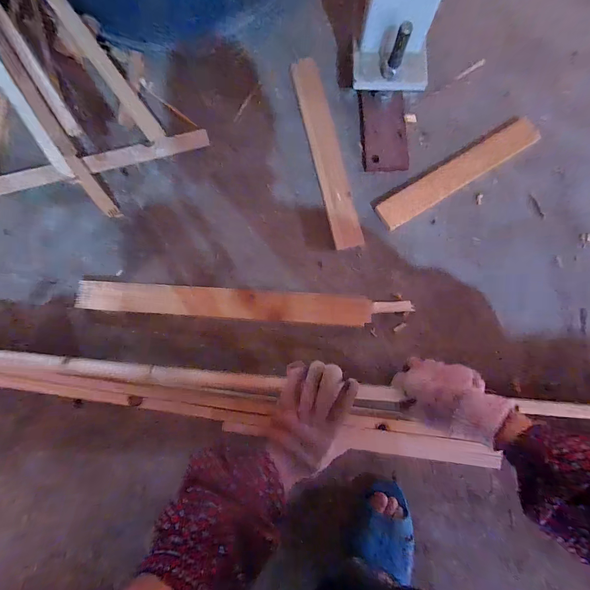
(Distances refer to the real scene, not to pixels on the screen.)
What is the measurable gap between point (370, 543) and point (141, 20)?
955 millimetres

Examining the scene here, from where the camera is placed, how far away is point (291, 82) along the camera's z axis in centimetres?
56.0

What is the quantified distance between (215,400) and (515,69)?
787 mm

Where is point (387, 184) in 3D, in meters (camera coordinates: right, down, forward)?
(0.160, -0.192, 0.524)

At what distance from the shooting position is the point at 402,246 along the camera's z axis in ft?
1.702

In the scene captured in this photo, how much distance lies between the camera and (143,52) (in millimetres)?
568

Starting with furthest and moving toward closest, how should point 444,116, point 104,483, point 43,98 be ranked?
point 444,116
point 104,483
point 43,98

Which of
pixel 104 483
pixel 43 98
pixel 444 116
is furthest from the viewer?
pixel 444 116

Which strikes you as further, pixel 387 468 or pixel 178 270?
pixel 178 270

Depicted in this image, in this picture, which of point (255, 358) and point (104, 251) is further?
point (104, 251)

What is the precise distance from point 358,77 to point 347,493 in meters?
0.662

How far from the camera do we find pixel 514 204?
524mm

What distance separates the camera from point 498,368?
1.650 feet

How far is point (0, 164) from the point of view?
55.7 centimetres

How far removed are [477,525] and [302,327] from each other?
39.4 centimetres

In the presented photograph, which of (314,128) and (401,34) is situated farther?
(314,128)

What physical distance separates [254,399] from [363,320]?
20.6 cm

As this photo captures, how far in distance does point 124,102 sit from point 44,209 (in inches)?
9.49

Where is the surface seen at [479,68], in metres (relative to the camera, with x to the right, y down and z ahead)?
(0.337, -0.413, 0.550)

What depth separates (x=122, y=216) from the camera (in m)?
0.538

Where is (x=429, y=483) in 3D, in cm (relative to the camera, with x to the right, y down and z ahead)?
(20.8, 29.2, 46.6)

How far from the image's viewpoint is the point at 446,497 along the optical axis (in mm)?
462

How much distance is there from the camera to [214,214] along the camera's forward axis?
54.9 cm
